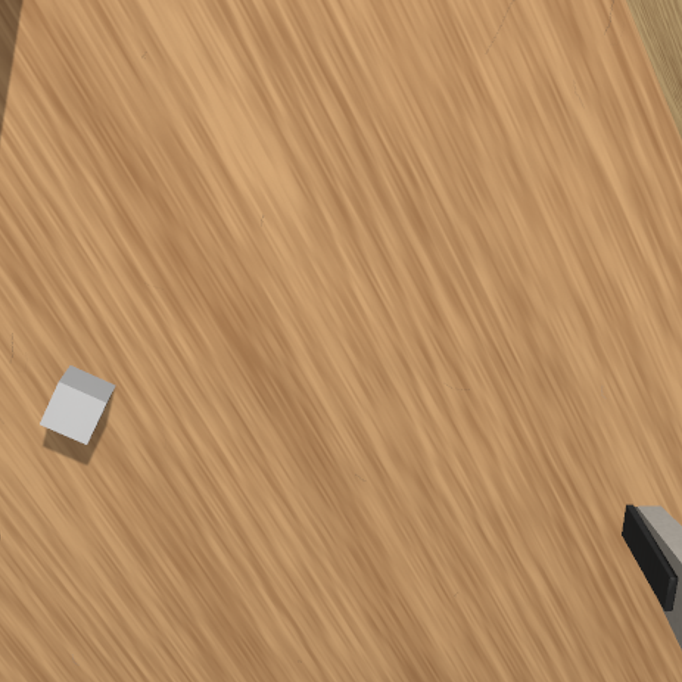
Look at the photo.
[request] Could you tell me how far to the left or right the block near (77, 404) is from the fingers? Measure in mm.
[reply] left: 115 millimeters
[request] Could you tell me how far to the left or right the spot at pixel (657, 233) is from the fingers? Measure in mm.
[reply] right: 173 millimeters
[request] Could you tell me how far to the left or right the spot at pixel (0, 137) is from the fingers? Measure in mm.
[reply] left: 146 millimeters
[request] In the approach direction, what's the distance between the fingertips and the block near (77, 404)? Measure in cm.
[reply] about 26.5 centimeters
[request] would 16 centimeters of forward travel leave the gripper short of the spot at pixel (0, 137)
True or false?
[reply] true
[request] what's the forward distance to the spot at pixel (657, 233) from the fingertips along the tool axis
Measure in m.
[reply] about 0.304 meters
